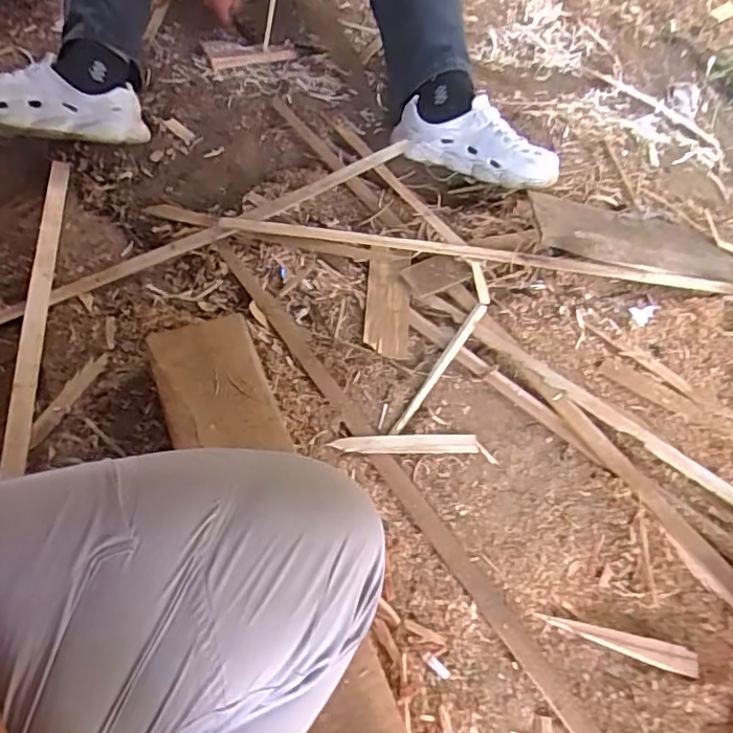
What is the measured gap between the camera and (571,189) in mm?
987

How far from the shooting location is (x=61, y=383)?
0.726 m

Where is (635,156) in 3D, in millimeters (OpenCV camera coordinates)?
(500, -391, 1103)

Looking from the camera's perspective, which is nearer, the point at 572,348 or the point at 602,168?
the point at 572,348

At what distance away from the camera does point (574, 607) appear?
63.6 centimetres

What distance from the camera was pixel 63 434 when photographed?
68.3cm

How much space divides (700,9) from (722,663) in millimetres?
1567

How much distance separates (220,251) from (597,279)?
0.553m

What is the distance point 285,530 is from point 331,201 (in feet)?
2.081

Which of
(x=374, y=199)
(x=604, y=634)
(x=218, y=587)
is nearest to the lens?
(x=218, y=587)

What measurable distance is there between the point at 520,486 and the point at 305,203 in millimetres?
511

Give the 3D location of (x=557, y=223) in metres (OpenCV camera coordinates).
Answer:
(0.278, -0.208, 0.863)

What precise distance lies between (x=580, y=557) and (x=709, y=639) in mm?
149

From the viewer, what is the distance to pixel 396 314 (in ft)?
2.655

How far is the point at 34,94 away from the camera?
87.1 centimetres

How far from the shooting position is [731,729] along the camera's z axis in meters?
0.577

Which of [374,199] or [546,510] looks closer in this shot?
[546,510]

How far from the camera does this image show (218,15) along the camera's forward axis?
4.032 ft

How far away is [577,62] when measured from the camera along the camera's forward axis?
126.5cm

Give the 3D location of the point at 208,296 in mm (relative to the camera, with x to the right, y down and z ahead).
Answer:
(-215, -95, 807)

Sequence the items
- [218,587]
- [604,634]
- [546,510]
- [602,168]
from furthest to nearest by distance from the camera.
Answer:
[602,168] > [546,510] > [604,634] > [218,587]

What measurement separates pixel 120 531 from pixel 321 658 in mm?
154

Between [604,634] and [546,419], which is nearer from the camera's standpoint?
[604,634]
